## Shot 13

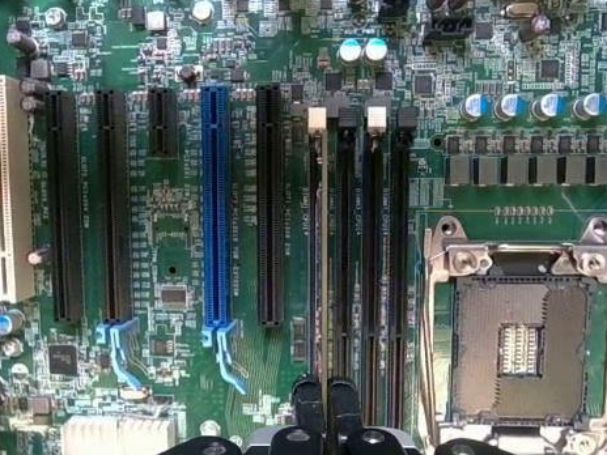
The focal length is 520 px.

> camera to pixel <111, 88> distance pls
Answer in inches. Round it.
8 inches
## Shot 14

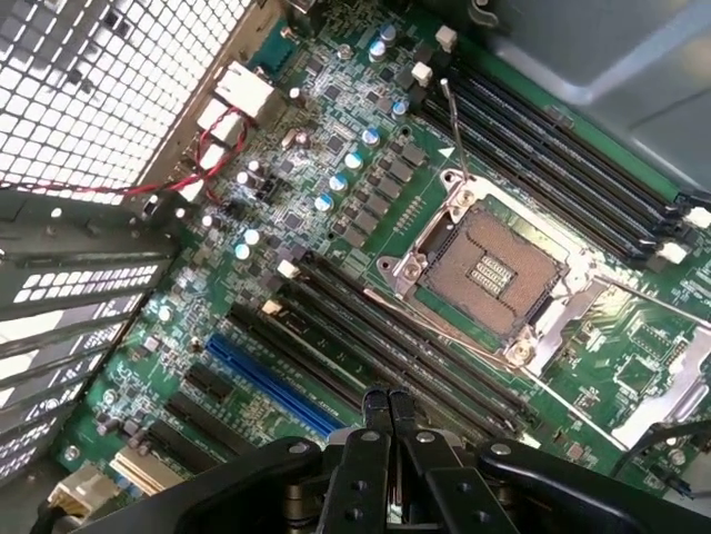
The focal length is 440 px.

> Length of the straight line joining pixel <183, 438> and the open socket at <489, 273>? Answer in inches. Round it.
8 inches
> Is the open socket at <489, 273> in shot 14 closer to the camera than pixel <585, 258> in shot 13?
nope
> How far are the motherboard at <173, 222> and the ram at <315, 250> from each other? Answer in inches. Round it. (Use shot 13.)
2 inches
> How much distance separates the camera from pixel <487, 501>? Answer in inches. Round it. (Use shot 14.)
3 inches
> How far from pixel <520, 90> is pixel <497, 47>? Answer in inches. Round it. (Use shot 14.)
1 inch
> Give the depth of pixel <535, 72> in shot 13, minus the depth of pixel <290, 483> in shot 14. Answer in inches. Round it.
4 inches
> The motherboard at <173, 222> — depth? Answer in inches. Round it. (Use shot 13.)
8 inches
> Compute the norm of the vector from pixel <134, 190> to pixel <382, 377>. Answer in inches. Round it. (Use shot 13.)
5 inches
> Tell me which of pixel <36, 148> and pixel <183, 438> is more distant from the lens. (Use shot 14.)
pixel <183, 438>
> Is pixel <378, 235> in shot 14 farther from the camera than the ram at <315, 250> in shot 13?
yep
